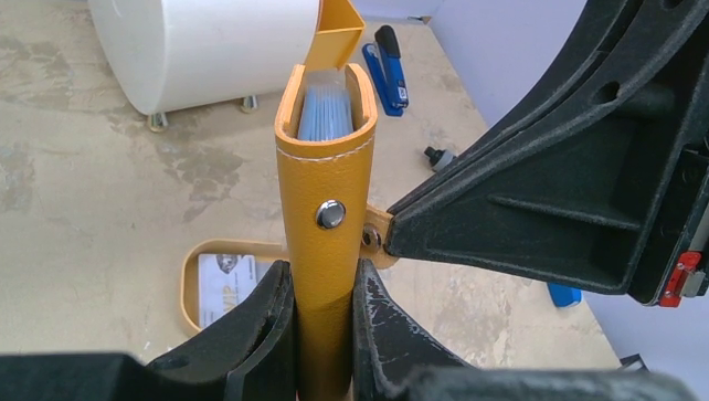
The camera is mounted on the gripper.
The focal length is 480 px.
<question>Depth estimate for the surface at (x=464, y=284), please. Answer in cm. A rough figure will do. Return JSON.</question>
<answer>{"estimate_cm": 67}</answer>
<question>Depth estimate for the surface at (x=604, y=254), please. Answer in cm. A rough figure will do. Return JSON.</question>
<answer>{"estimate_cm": 16}</answer>
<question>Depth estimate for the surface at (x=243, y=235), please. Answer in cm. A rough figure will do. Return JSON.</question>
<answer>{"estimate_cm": 56}</answer>
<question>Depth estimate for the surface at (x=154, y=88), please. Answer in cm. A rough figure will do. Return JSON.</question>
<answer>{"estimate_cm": 47}</answer>
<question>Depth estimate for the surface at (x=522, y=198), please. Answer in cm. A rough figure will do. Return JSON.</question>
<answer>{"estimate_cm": 15}</answer>
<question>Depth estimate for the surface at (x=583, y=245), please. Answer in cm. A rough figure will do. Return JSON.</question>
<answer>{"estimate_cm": 16}</answer>
